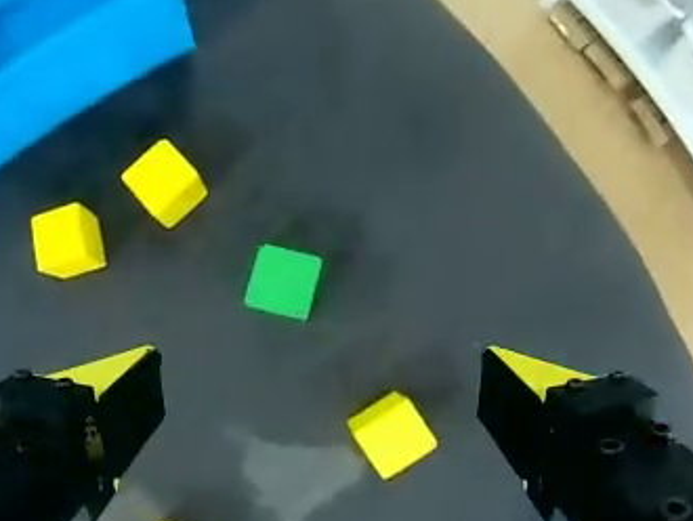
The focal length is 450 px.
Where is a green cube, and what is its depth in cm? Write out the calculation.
Location: (284, 278)
Edges: (274, 314), (291, 251)
Size in the image = sqrt((291 - 274)**2 + (314 - 251)**2) = 65 px
True size ~ 3.0 cm
Depth = focal length * true size / size in the image = 450 * 3.0 / 65 = 20.8 cm
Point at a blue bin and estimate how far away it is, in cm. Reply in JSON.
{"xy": [55, 5], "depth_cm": 26.9}
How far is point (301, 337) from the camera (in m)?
0.217
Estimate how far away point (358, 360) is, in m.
0.215
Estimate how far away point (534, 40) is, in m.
1.176
